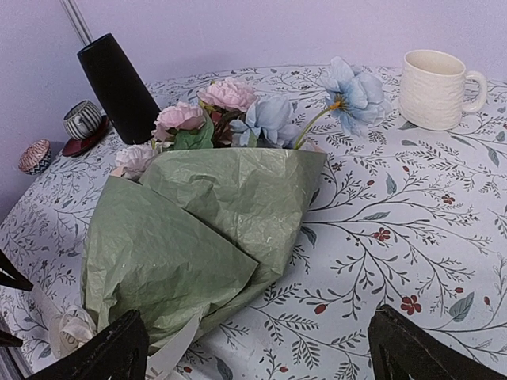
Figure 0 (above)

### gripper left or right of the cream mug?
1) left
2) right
1

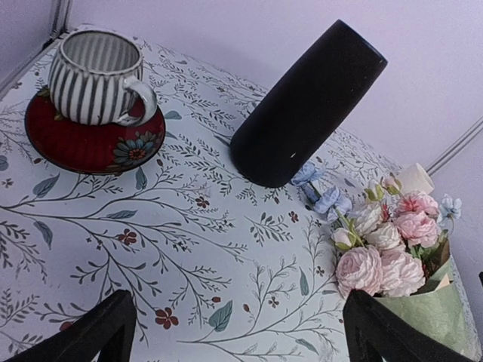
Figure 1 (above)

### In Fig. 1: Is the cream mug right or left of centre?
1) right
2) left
2

